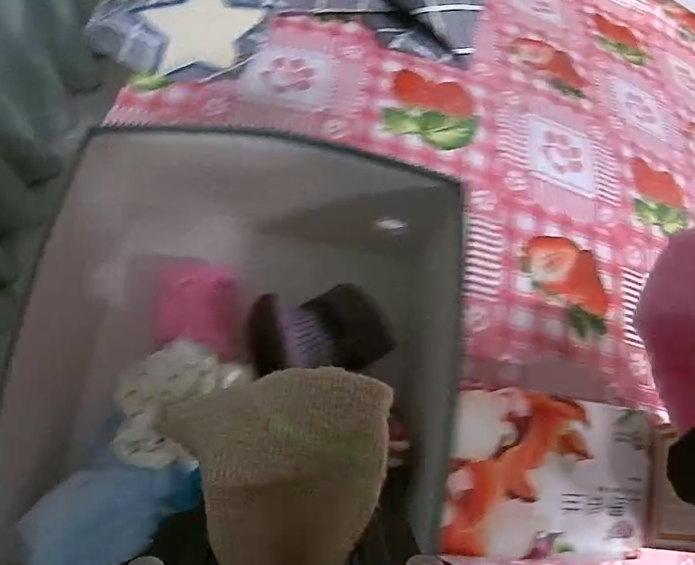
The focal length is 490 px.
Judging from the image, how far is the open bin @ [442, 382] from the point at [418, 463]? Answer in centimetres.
4.1
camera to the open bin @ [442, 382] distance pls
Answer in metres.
0.224
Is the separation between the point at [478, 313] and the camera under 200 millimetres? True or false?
false
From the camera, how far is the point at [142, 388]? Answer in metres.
0.219
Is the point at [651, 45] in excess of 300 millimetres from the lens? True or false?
true
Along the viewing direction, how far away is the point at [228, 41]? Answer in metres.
0.382
